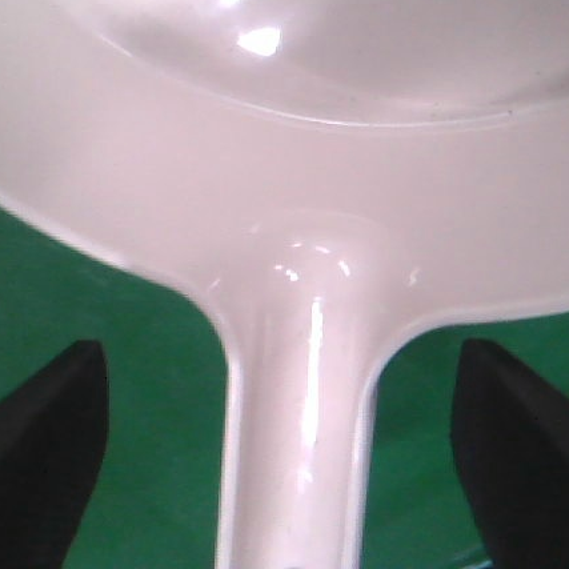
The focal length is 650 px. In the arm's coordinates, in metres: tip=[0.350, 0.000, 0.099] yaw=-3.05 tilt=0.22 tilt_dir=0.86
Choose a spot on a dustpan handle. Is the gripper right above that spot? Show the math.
Dustpan handle: at (299, 436)
Where the gripper would land: (291, 362)
Error right in the image ≈ 0.003 m
Error up in the image ≈ -0.015 m
Image right, in the arm's axes = (cos(yaw), sin(yaw)) = (cos(-3.05), sin(-3.05)) = (-0.996, -0.091)
Image up, in the arm's axes = (-sin(yaw), cos(yaw)) = (0.091, -0.996)
Move = error right × image right + error up × image up = 0.003 × (-0.996, -0.091) + (-0.015) × (0.091, -0.996) = (-0.004, 0.015) m
Target = tip + move = (0.350, 0.000) + (-0.004, 0.015) = (0.346, 0.015) m
Length of the move = √((-0.004)² + 0.015²) = 0.016 m
Lined up (within 0.02 m)? 0.016 < 0.02, so yes
